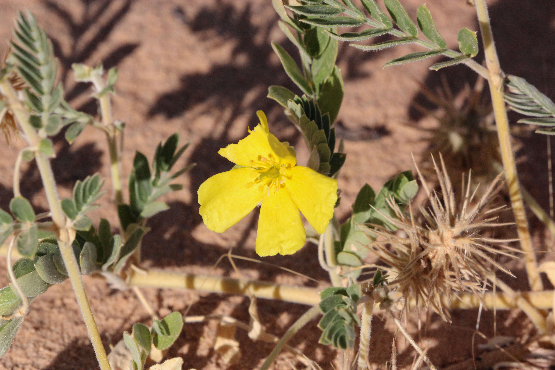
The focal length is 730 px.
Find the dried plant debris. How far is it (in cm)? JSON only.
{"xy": [442, 245], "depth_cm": 13.7}
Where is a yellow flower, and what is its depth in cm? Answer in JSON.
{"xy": [268, 190], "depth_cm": 13.5}
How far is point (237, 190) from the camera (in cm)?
13.7
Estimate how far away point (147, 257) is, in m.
0.18
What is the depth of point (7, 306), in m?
0.13
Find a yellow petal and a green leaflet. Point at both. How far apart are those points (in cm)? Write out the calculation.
Yellow petal: at (259, 148), depth ≈ 13.5 cm
Green leaflet: at (359, 35), depth ≈ 13.7 cm
Gap in the image plane ≈ 2.8 cm
Depth gap = 13.7 − 13.5 = 0.2 cm
Straight-line distance = √(gap in the image plane² + depth gap²) = √(2.8² + 0.2²) = 2.8 cm
